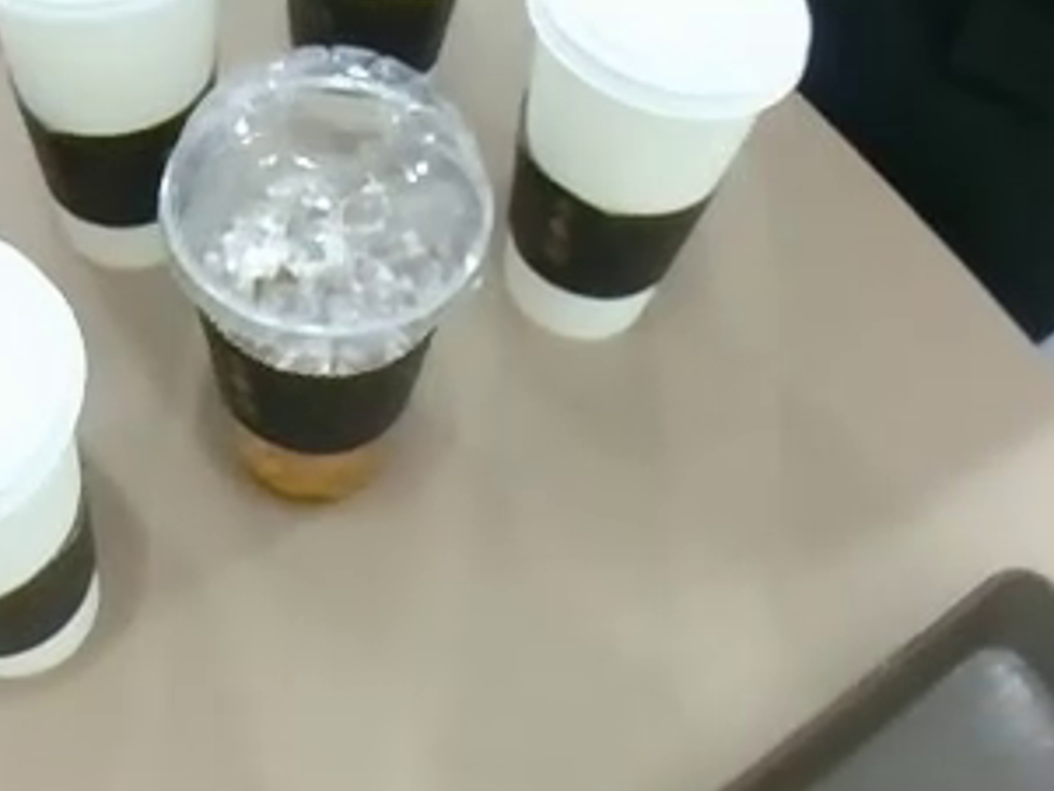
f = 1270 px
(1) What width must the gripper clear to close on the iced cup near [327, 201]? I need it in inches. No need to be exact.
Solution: 3
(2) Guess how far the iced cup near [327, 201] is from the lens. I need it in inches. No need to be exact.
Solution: 12
